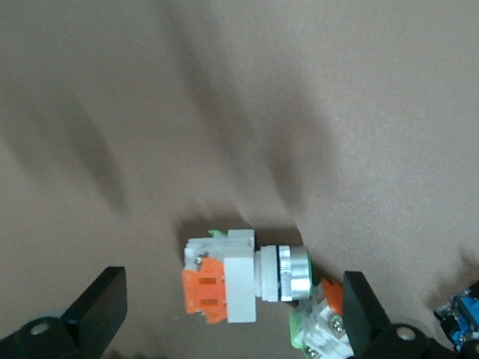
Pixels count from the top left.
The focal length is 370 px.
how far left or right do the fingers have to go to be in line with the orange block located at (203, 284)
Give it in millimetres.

left: 16 millimetres

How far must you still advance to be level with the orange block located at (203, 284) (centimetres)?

about 1.1 centimetres

